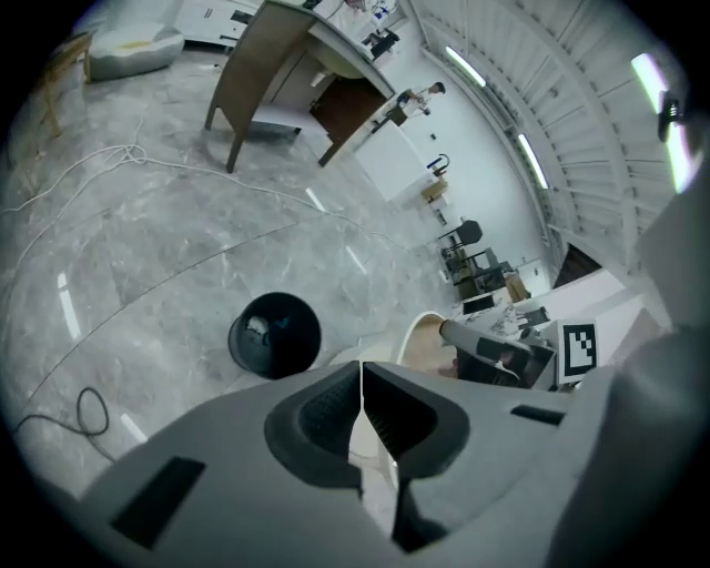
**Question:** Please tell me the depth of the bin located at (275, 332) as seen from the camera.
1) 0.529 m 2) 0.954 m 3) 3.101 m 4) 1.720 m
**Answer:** 1

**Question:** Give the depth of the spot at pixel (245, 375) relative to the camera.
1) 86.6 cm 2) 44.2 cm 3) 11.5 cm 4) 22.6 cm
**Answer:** 2

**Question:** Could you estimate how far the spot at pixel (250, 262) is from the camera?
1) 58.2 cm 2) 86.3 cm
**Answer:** 1

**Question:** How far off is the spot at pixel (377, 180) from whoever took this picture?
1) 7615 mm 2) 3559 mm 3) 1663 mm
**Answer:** 3

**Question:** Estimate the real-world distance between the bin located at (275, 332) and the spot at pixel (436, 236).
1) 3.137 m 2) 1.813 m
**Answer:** 1

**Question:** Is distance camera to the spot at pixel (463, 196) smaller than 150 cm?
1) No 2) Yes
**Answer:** 1

